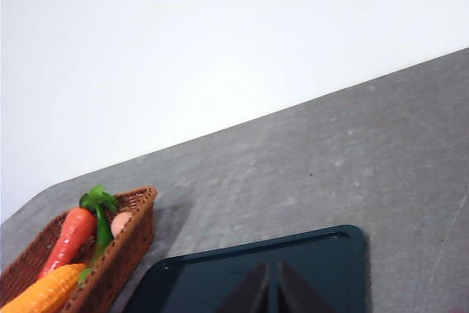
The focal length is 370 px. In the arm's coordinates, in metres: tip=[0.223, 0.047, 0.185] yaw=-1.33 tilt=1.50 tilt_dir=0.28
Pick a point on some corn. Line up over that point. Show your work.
Corn: pixel (37, 304)
Spot straight below the gripper: below the image
Error right in the image ≈ -0.342 m
Error up in the image ≈ 0.228 m
Image right, in the arm's axes = (cos(yaw), sin(yaw)) = (cos(-1.33), sin(-1.33)) = (0.238, -0.971)
Image up, in the arm's axes = (-sin(yaw), cos(yaw)) = (0.971, 0.238)
Move = error right · image right + error up · image up = -0.342 · (0.238, -0.971) + 0.228 · (0.971, 0.238) = (0.140, 0.386) m
Target = tip + move = (0.223, 0.047) + (0.140, 0.386) = (0.363, 0.433) m
Length of the move = √(0.140² + 0.386²) = 0.411 m
Already lined up (within 0.02 m)? 0.411 ≥ 0.02, so no
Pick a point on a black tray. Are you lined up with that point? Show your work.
Black tray: pixel (329, 258)
Spot straight below the gripper: below the image
Error right in the image ≈ -0.009 m
Error up in the image ≈ 0.190 m
Image right, in the arm's axes = (cos(yaw), sin(yaw)) = (cos(-1.33), sin(-1.33)) = (0.238, -0.971)
Image up, in the arm's axes = (-sin(yaw), cos(yaw)) = (0.971, 0.238)
Move = error right · image right + error up · image up = -0.009 · (0.238, -0.971) + 0.190 · (0.971, 0.238) = (0.182, 0.054) m
Target = tip + move = (0.223, 0.047) + (0.182, 0.054) = (0.405, 0.101) m
Length of the move = √(0.182² + 0.054²) = 0.190 m
Lined up (within 0.02 m)? 0.190 ≥ 0.02, so no
